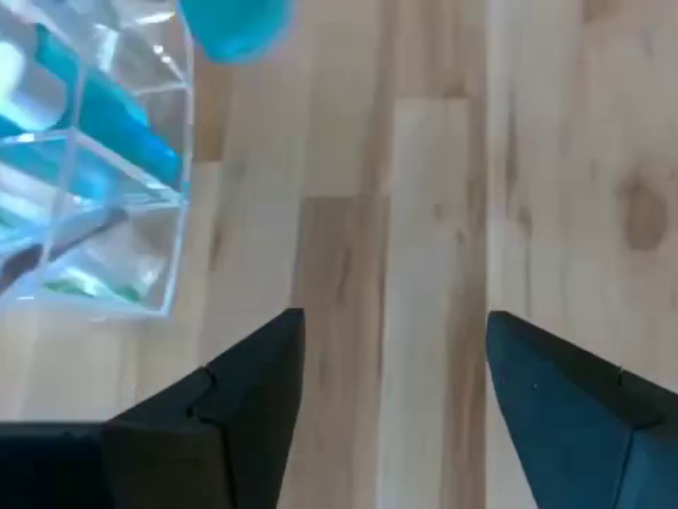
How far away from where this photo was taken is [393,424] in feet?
0.623

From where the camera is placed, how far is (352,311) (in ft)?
0.672

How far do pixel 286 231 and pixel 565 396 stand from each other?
0.165 metres

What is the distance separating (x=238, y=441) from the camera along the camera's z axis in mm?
65

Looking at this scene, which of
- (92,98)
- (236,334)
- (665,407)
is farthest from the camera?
(236,334)

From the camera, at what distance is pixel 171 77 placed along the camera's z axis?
0.254 meters

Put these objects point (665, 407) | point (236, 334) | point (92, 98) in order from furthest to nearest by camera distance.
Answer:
point (236, 334) > point (92, 98) > point (665, 407)

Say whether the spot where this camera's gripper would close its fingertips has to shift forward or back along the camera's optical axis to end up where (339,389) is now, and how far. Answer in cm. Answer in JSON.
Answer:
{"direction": "forward", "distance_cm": 8.9}

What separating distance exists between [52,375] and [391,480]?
0.566ft

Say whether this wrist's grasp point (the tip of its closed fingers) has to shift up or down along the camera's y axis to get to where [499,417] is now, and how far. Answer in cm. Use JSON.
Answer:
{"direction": "down", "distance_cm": 4.6}

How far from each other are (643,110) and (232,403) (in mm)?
218

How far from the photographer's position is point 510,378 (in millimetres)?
91

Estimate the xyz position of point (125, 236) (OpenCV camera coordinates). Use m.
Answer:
(-0.108, -0.009, 0.234)

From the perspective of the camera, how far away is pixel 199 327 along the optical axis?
8.62 inches

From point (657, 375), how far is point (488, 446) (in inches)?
2.82

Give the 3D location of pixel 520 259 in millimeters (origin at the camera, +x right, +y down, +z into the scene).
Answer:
(78, 2, 195)

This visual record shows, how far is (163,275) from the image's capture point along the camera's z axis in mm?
229

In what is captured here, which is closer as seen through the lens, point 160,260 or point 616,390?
point 616,390

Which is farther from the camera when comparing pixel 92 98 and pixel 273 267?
pixel 273 267

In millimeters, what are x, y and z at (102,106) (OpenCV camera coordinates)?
(-95, -60, 187)

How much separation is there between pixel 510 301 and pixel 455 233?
38 mm

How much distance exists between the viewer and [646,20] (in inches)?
8.13

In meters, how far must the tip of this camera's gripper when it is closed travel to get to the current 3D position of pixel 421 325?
0.092

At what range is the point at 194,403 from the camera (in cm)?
6.5

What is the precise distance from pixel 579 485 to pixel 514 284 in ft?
0.432

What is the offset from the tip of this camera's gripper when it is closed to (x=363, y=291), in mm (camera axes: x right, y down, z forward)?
(-2, -3, 97)
